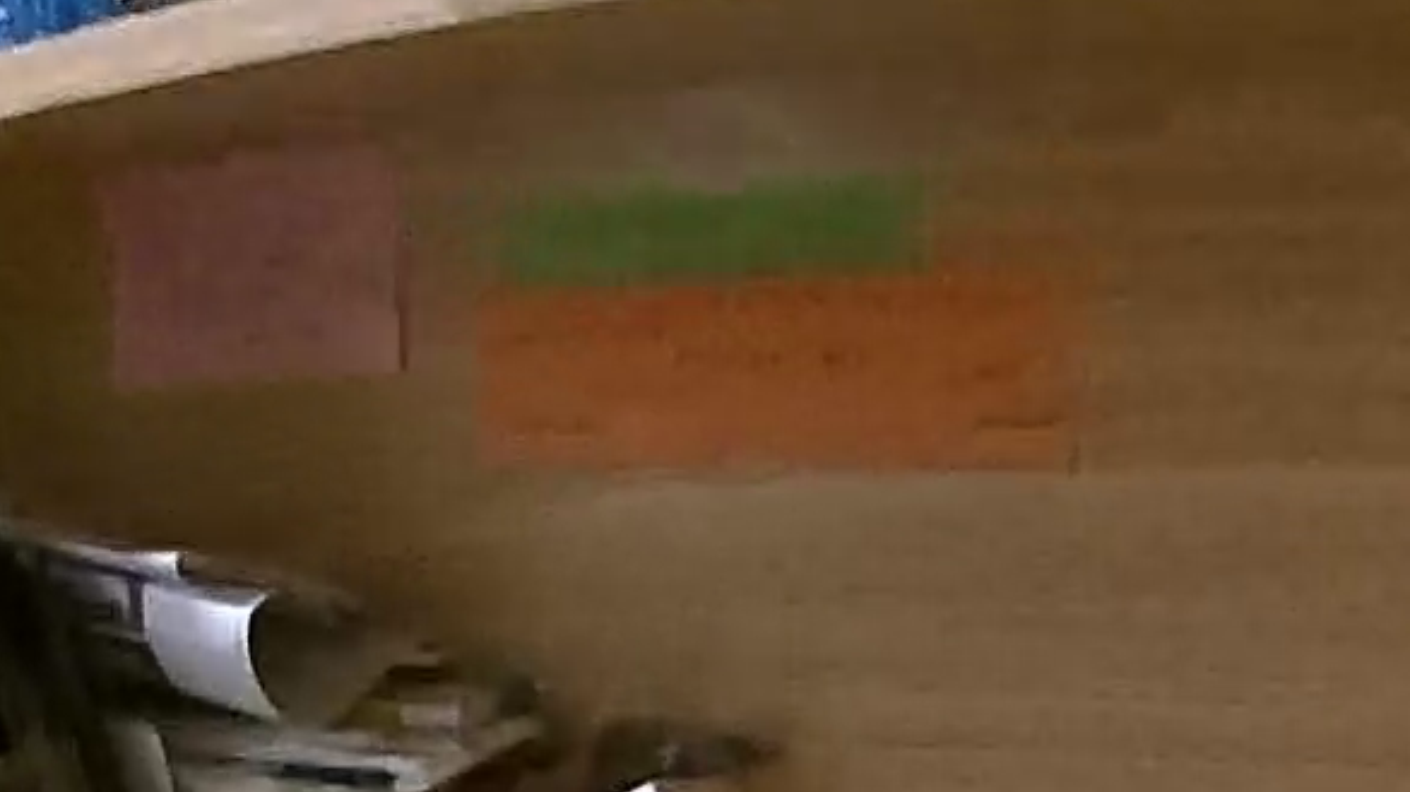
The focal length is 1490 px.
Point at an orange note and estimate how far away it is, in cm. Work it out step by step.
Pixel: (797, 364)
Edges: (775, 277), (777, 467)
Span in pixels = √((777 - 775)² + (467 - 277)²) = 190 px
True span ≈ 6.2 cm
Depth = focal length × true span / span in pixels = 1490 × 6.2 / 190 = 48.6 cm
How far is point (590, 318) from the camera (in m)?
0.488
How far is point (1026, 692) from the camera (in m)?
0.488
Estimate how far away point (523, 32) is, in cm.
27.8
